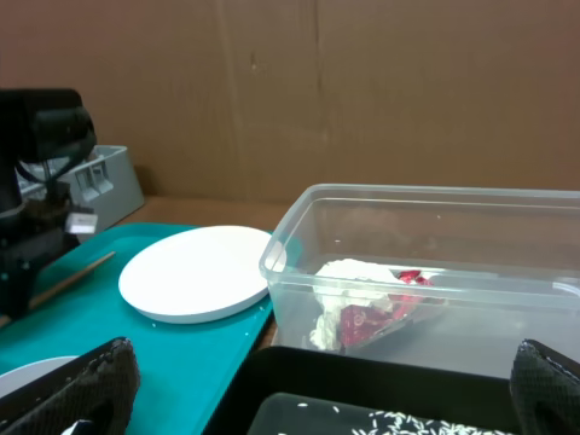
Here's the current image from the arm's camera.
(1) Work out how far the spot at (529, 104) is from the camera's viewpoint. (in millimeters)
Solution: The camera is 494 mm from the spot at (529, 104).
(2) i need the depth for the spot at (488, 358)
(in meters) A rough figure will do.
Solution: The camera is 0.26 m from the spot at (488, 358).
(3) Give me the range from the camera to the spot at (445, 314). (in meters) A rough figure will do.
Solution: It's roughly 0.26 m from the lens.
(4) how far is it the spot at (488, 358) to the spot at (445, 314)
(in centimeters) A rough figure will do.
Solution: approx 5 cm
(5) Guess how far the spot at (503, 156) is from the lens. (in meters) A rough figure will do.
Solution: It's about 0.53 m away.
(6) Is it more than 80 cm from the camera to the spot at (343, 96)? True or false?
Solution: False.
